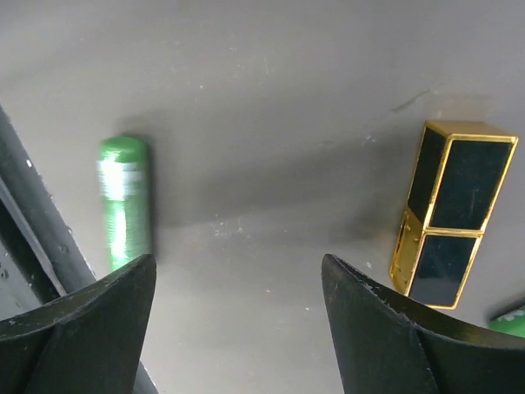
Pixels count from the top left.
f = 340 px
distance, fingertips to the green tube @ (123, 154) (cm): 6.5
